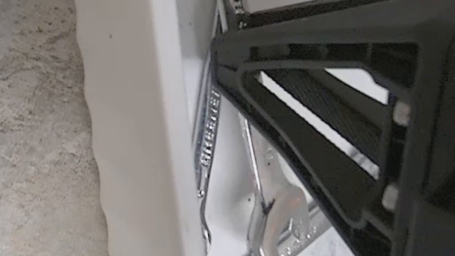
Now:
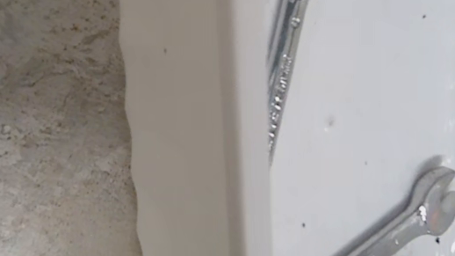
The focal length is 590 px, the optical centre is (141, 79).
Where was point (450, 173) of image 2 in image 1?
hidden
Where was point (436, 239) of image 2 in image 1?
hidden
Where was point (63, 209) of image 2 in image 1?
[36, 186]
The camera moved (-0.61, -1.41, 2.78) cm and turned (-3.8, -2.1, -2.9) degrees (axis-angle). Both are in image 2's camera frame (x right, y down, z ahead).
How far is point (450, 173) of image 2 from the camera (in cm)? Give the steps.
Match in image 1: hidden, so can't triangulate
Depth by eye: about 20.2 cm
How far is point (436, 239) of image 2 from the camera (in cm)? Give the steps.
Match in image 1: hidden, so can't triangulate
Depth by eye: about 21.1 cm
